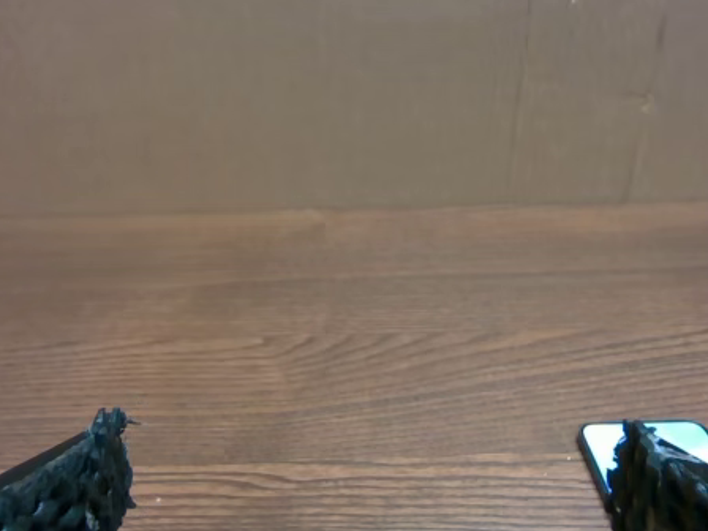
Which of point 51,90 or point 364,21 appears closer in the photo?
point 364,21

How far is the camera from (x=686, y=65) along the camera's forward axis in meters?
0.544

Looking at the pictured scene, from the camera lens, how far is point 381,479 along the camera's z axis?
0.288 metres

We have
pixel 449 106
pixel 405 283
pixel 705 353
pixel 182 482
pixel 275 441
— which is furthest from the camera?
pixel 449 106

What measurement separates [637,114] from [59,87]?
0.649 metres

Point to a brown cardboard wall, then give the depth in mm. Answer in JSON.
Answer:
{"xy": [346, 98], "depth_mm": 576}

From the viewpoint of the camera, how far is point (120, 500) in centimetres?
9.5

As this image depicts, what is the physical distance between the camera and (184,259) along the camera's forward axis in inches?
21.04

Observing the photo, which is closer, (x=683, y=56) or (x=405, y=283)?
(x=405, y=283)

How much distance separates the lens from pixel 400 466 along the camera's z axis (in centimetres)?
29.5

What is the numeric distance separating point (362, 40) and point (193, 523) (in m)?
0.475

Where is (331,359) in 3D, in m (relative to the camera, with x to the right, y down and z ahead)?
(-0.017, 0.070, 0.385)

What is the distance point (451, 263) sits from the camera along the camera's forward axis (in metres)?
0.508

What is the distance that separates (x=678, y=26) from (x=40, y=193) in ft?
2.472

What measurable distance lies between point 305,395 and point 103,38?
451 millimetres

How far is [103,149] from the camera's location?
24.07 inches

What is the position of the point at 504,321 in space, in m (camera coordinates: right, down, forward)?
(0.124, 0.046, 0.417)

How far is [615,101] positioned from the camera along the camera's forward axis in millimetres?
566
